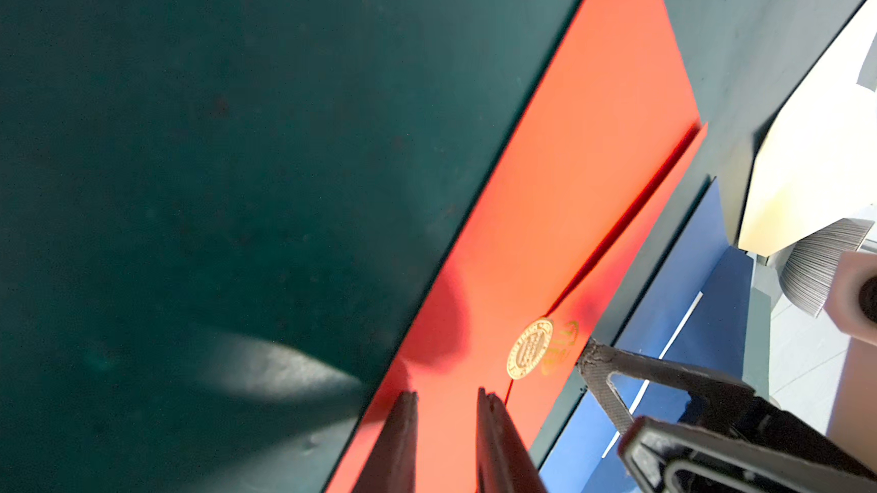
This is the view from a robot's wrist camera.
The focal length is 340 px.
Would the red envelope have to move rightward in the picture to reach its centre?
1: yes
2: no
2: no
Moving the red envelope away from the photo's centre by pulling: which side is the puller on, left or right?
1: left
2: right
2: right
